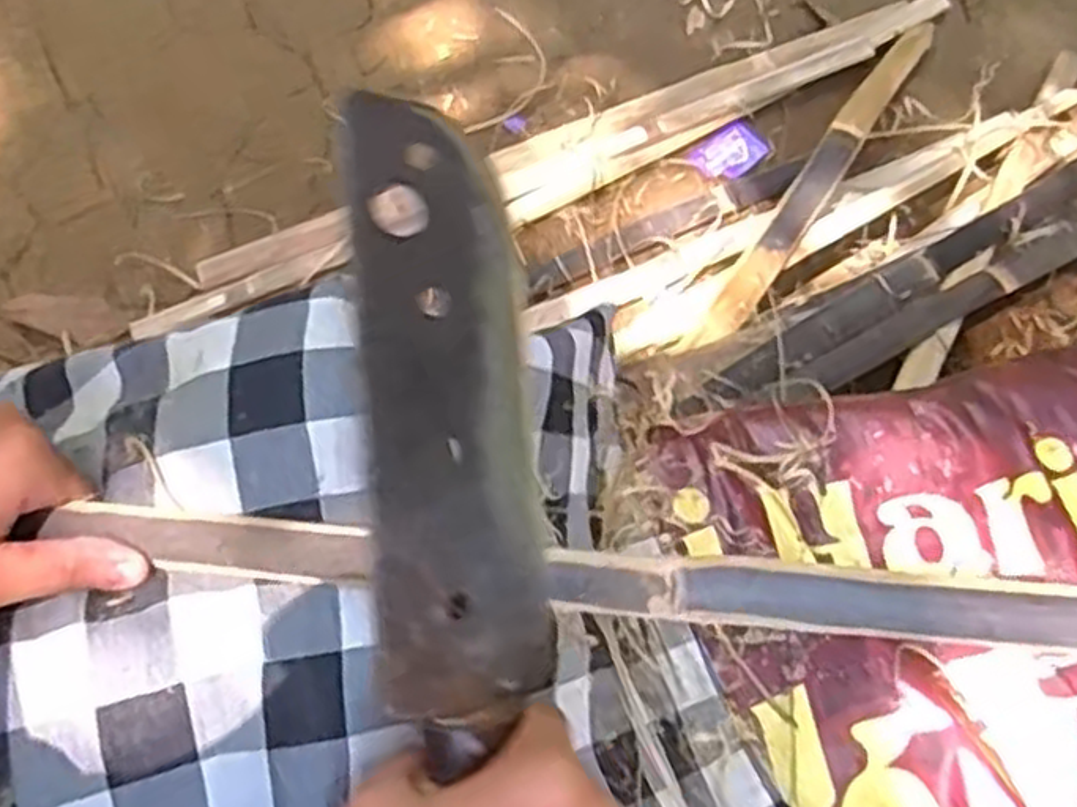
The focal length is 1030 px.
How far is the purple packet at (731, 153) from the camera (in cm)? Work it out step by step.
Edge pixels: (700, 173), (759, 132)
Real size ~ 8.4 cm
Size in the image = sqrt((759 - 700)**2 + (173 - 132)**2) = 72 px
Distance from the camera = focal length * real size / size in the image = 1030 * 8.4 / 72 = 120.2 cm
